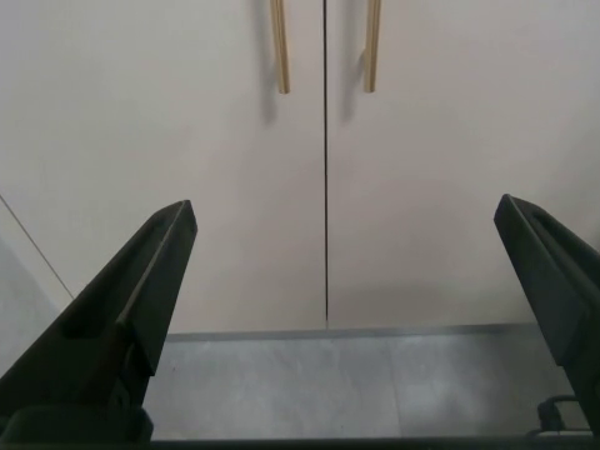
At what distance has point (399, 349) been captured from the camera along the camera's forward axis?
706 millimetres

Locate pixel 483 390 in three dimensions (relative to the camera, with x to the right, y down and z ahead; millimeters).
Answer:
(301, 273, 656)

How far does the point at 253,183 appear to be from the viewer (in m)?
0.514

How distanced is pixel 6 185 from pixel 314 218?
0.393 metres

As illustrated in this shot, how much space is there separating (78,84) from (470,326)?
70.1cm

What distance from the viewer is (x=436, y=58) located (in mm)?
407

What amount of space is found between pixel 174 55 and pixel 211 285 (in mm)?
343

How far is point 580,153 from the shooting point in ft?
1.565

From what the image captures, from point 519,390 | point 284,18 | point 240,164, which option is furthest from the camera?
point 519,390

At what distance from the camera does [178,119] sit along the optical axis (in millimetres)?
459

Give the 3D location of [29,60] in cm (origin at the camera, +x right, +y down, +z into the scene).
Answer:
(-27.1, -16.5, 42.2)

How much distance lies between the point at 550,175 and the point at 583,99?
10.1 cm

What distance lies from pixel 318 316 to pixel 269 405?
161 millimetres

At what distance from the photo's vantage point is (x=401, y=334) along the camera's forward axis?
733 millimetres

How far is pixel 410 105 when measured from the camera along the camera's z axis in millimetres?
443

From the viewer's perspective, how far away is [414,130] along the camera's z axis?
46.3 centimetres

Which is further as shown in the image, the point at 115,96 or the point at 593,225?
the point at 593,225

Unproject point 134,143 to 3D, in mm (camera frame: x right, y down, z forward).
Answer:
(-190, -94, 482)

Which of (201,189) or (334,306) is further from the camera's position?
(334,306)

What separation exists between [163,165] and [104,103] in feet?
0.299

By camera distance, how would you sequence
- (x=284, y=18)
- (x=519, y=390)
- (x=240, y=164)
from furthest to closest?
1. (x=519, y=390)
2. (x=240, y=164)
3. (x=284, y=18)

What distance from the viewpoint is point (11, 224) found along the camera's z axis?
57.4 centimetres

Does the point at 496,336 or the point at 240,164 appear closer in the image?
the point at 240,164
